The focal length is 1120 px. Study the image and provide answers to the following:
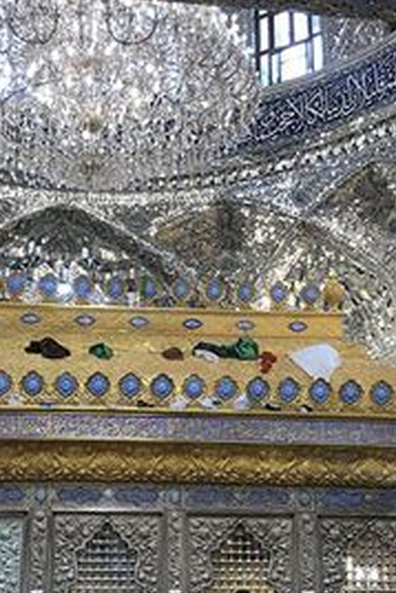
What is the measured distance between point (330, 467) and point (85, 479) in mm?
1239

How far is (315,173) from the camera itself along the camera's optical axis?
956cm

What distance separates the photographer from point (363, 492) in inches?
227

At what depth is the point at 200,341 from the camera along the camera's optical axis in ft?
20.7

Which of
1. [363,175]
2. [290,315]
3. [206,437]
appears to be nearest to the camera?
[206,437]

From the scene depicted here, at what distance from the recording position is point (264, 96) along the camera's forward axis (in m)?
9.69

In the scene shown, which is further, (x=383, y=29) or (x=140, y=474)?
(x=383, y=29)

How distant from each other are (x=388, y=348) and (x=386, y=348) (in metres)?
0.03

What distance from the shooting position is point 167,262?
33.5 feet

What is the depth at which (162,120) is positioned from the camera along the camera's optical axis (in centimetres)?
749

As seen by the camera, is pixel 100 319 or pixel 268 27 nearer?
pixel 100 319

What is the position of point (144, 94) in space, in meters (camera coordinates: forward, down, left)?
(7.18, -1.29, 0.34)

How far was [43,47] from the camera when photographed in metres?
6.97

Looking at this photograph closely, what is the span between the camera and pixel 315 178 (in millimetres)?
9562

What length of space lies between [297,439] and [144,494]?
2.68ft

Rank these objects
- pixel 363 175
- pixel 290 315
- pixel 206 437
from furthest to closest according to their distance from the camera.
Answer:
1. pixel 363 175
2. pixel 290 315
3. pixel 206 437

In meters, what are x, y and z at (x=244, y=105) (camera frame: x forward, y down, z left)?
(7.60, -1.29, -0.31)

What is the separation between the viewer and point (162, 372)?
5.74 m

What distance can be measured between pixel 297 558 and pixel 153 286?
4.82 m

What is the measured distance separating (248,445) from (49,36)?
2929 mm

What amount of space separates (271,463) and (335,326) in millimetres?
1329

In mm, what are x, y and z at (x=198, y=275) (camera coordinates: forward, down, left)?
(10345, -192, 2)

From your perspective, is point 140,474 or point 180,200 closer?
point 140,474
